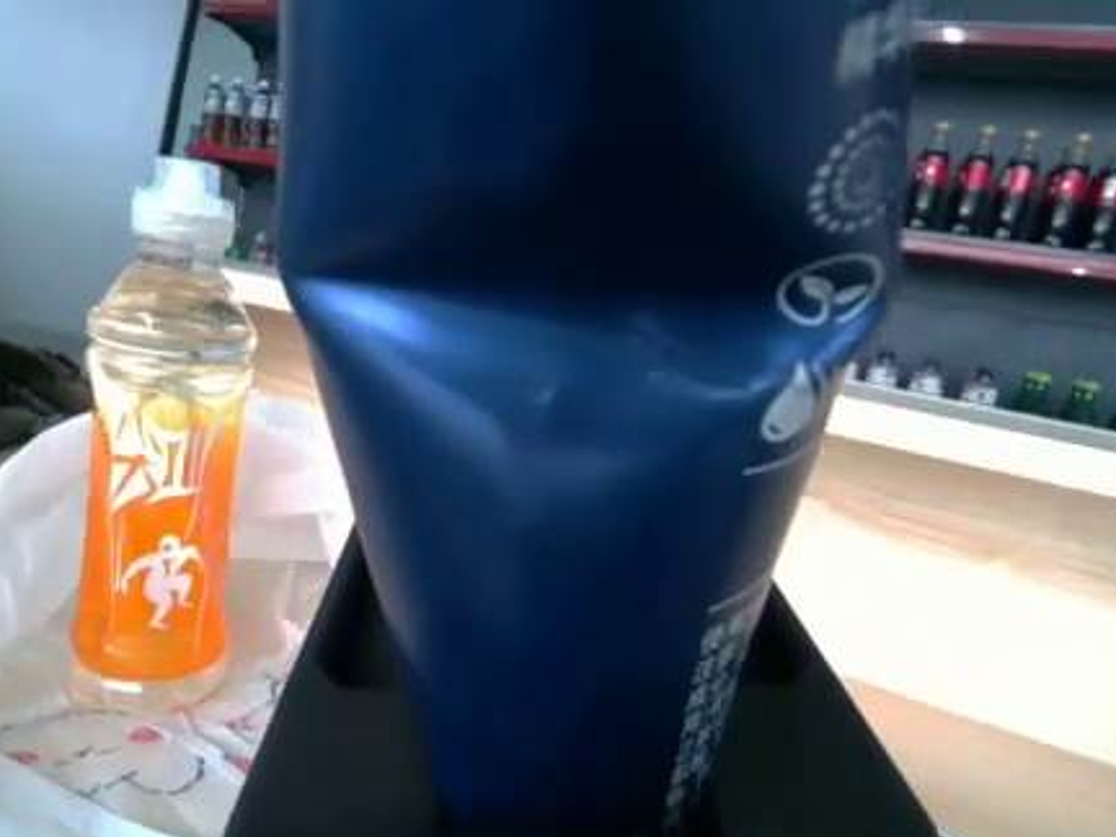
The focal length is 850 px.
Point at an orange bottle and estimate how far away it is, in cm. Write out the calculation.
Pixel: (171, 334)
Opposite edges: (152, 711), (180, 162)
Size in the image = √((180 − 152)² + (711 − 162)²) = 550 px
True size ≈ 23.1 cm
Depth = focal length × true size / size in the image = 850 × 23.1 / 550 = 35.7 cm
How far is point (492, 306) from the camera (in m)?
0.052
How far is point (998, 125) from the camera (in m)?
1.574
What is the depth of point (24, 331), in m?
0.612
